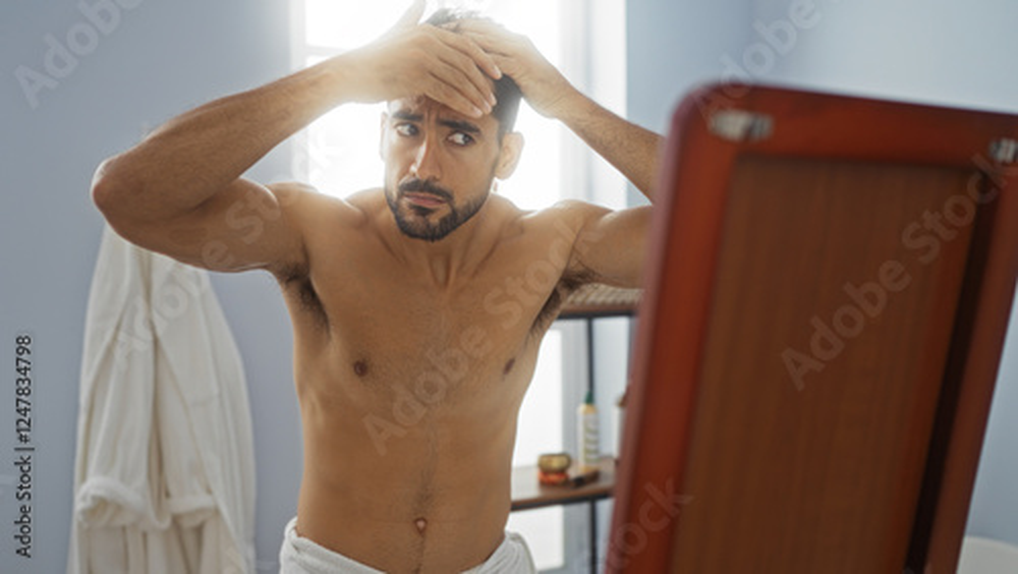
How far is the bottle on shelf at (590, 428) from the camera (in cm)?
219.1
